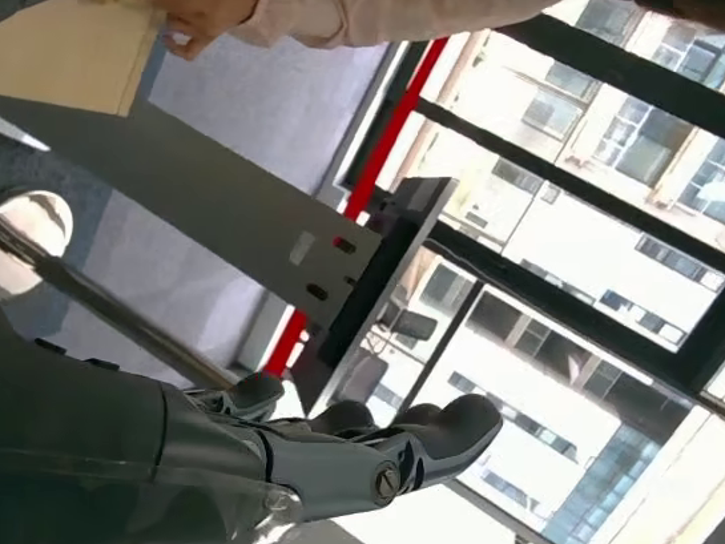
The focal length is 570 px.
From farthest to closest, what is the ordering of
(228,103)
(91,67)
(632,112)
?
(632,112) → (228,103) → (91,67)

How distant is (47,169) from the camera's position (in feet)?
5.070

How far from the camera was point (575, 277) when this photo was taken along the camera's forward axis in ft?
11.016

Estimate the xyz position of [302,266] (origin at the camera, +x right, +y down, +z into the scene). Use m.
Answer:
(-0.114, -0.010, 1.093)

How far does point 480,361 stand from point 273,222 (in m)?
2.788

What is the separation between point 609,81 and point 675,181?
2.142 ft

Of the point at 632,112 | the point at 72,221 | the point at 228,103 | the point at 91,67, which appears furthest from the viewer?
the point at 632,112

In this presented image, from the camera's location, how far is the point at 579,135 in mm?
3284

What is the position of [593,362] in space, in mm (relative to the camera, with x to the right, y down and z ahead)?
(1372, 537, 3441)

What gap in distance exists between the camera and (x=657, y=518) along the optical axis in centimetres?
341.4

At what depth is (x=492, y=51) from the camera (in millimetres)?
3396

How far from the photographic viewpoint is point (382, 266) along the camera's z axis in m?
1.036

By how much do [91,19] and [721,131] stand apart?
10.944 ft

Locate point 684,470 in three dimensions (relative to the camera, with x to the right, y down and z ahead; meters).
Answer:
(1.853, 1.143, 3.343)

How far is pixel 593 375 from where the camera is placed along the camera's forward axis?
345.0 centimetres

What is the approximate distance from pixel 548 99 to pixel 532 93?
96 millimetres

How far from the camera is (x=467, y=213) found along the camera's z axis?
352.6cm

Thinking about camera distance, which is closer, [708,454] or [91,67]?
[91,67]

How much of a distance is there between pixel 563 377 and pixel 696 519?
107.4cm

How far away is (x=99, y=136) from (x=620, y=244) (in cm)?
288.3

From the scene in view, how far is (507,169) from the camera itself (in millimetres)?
3430

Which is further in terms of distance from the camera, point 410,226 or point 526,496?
point 526,496

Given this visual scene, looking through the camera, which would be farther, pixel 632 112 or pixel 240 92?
pixel 632 112
